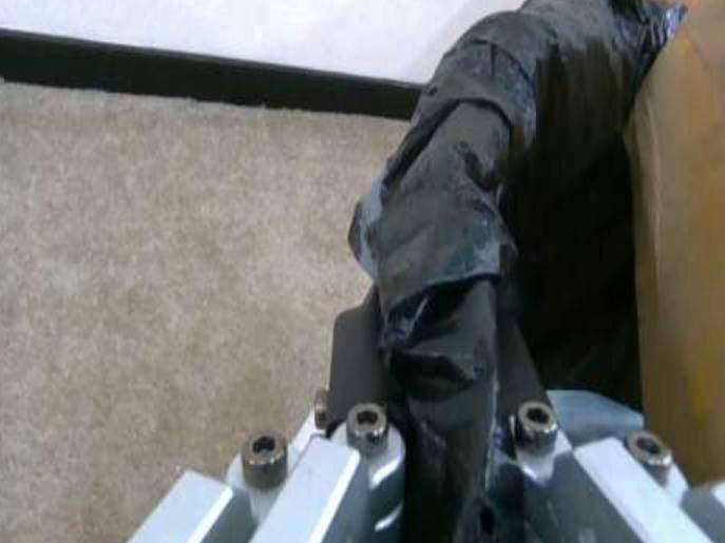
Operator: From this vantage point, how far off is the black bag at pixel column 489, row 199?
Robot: Approximately 11.5 centimetres
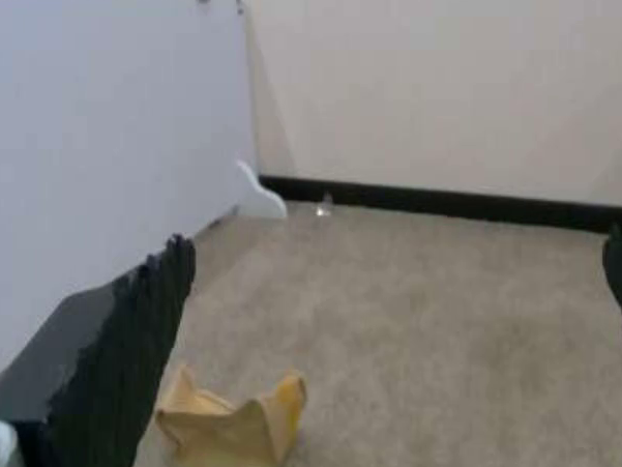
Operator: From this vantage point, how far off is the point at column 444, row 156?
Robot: Approximately 118.2 centimetres
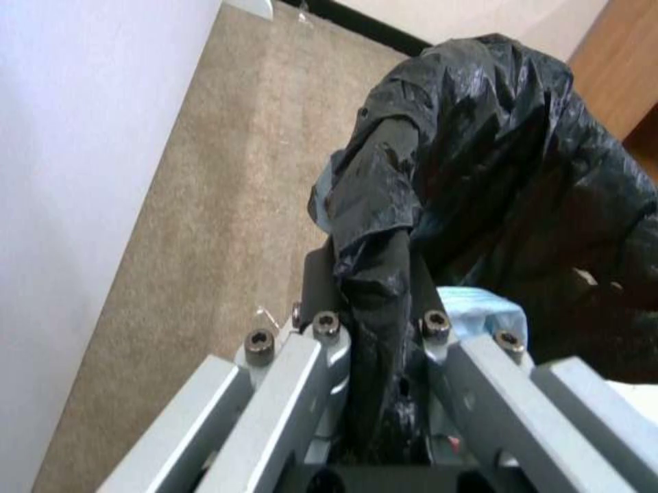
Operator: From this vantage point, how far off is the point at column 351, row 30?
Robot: Approximately 105.6 centimetres
